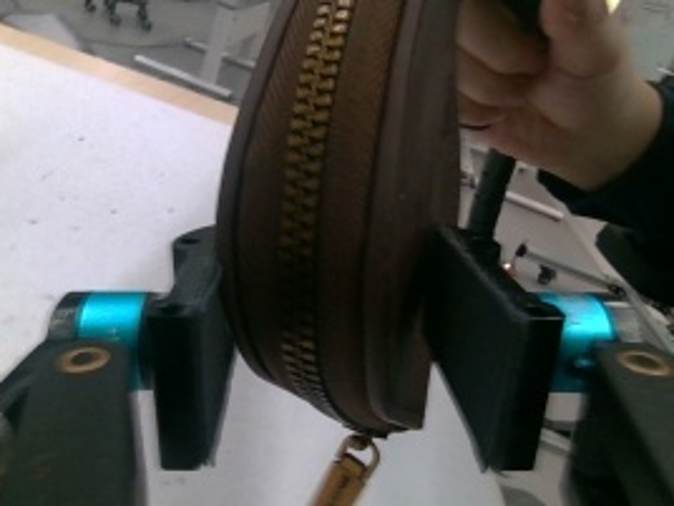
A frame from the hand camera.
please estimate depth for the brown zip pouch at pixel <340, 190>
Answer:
87 millimetres or so.
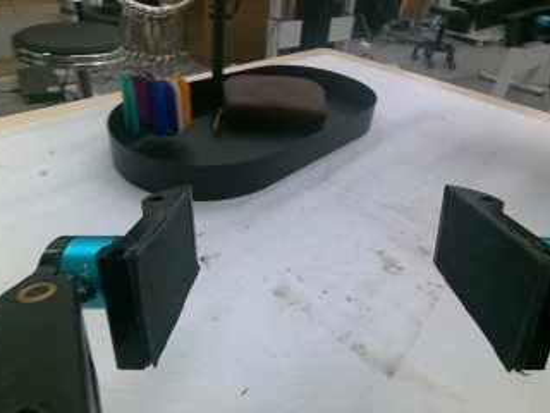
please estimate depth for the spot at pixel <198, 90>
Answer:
387 millimetres or so.
